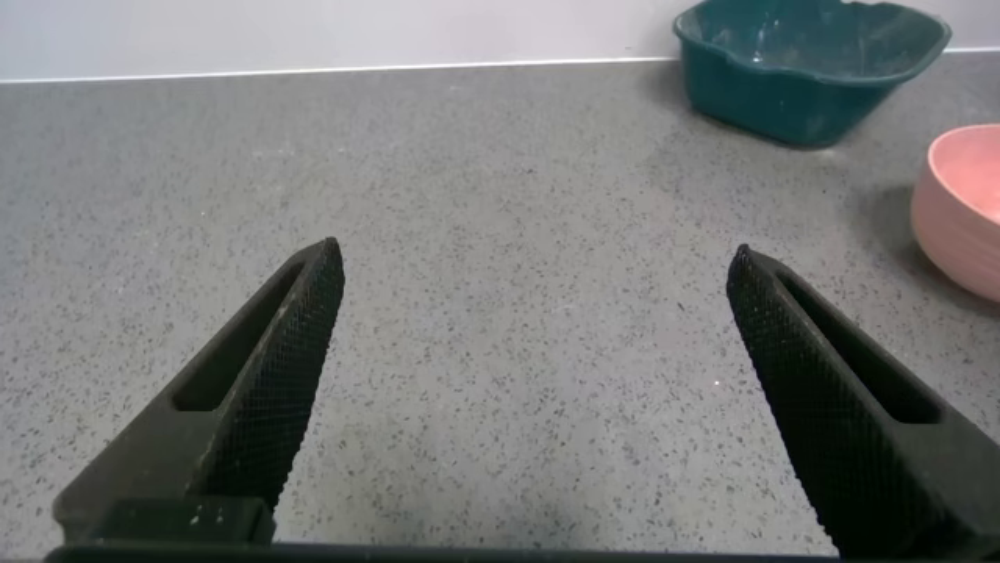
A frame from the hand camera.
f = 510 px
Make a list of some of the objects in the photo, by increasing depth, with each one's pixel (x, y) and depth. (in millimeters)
- pink bowl: [955, 207], 308 mm
- dark green bowl: [794, 72], 412 mm

